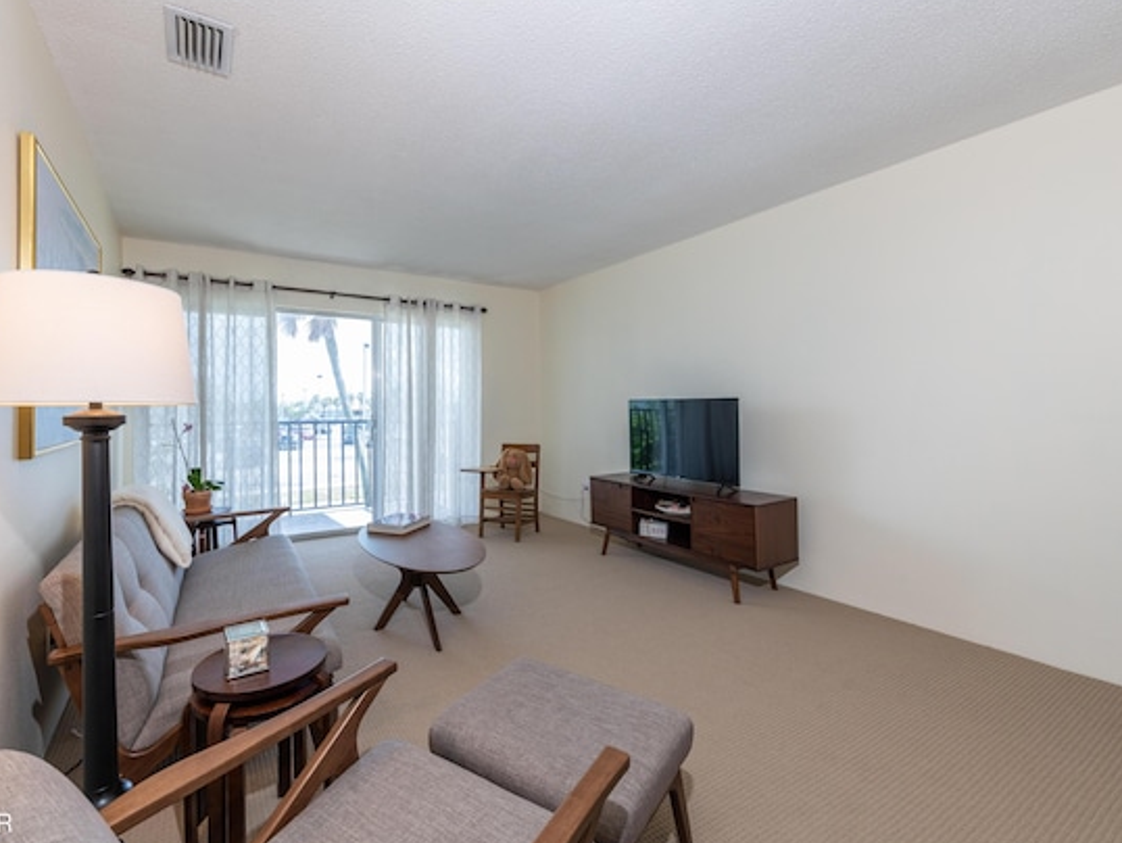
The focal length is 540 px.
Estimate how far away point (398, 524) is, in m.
3.263
